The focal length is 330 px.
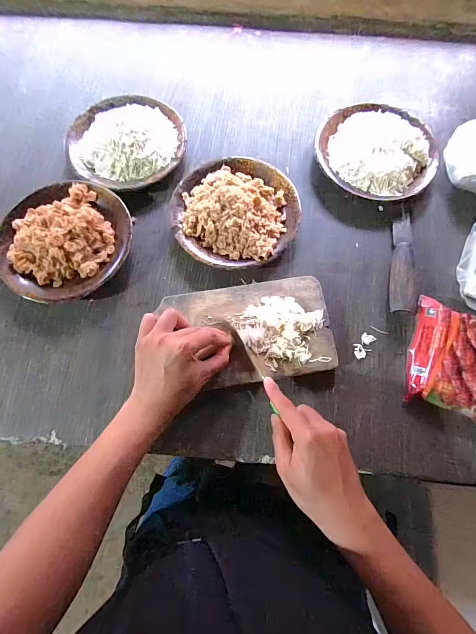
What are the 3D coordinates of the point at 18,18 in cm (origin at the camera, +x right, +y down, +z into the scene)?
(-42.7, -58.1, 64.6)

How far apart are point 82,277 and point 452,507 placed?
40.98 inches

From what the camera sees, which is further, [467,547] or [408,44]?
[467,547]

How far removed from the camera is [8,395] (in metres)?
0.429

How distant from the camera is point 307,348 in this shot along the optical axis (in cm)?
43.1

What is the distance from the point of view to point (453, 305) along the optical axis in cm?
46.7

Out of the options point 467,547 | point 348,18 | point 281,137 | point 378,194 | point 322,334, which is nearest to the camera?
point 322,334

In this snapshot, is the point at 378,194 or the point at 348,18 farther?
the point at 348,18

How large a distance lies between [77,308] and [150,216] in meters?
0.172

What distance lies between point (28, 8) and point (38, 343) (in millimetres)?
673

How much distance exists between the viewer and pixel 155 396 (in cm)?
35.3

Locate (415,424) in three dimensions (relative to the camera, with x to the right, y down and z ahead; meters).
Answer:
(0.223, 0.136, 0.418)

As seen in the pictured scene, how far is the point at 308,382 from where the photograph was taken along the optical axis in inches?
17.20

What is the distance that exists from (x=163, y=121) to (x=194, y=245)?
0.743ft

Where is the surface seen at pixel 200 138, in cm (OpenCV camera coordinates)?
(-6.3, -29.9, 55.6)

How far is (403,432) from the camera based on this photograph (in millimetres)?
418

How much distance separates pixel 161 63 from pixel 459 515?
4.064 ft

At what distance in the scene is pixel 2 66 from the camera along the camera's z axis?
601 mm

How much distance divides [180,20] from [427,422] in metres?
0.825

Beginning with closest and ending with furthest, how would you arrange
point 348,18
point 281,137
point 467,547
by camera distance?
1. point 281,137
2. point 348,18
3. point 467,547

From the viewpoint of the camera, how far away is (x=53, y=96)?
1.909 ft

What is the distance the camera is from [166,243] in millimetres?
492

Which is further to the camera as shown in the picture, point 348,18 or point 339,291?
point 348,18
